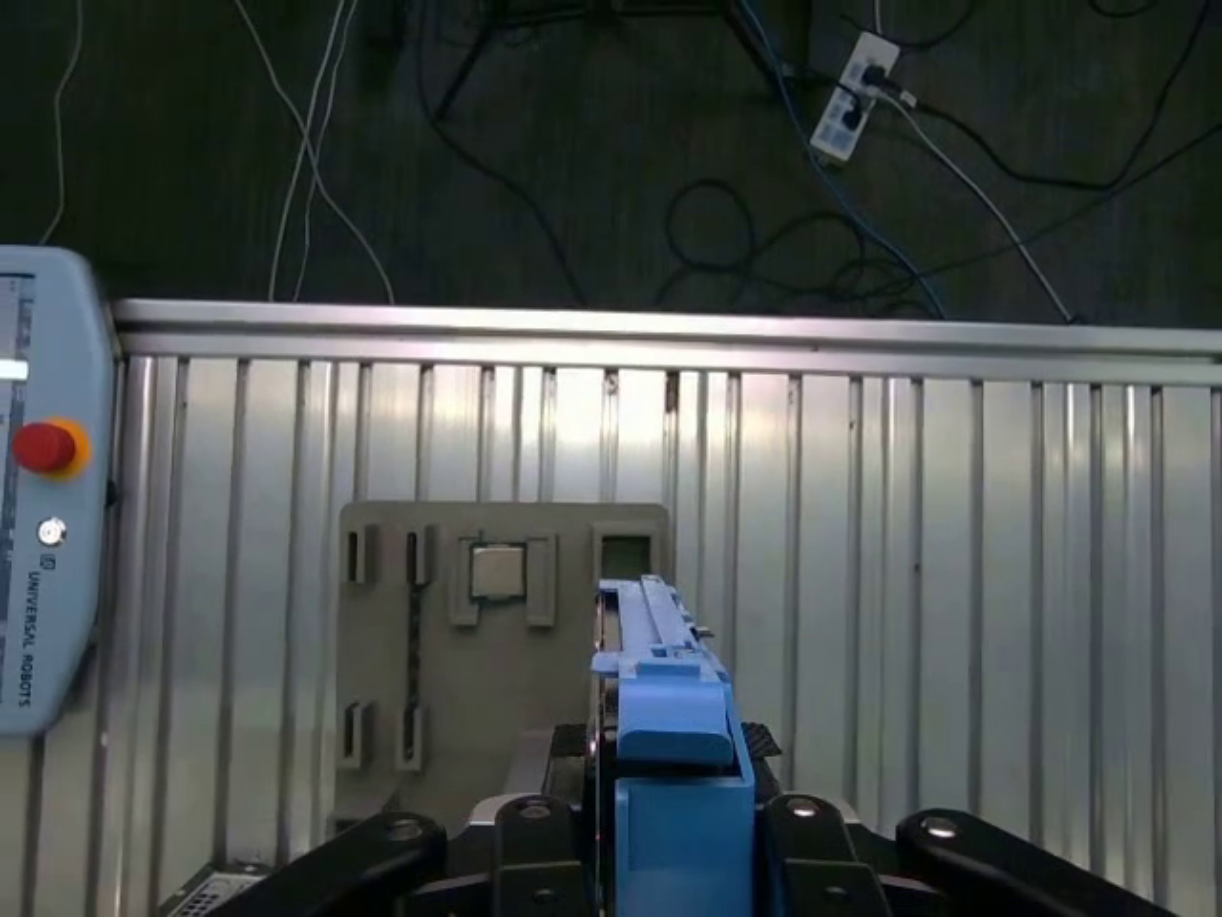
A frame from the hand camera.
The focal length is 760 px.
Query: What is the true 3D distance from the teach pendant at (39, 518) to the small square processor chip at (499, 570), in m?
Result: 0.278 meters.
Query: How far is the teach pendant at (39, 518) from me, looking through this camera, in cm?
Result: 45.1 centimeters.
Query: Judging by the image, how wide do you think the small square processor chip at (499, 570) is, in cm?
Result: 3.3 centimeters.
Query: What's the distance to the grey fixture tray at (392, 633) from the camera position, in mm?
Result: 475 millimeters.
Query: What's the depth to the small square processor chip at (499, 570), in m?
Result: 0.469 meters.
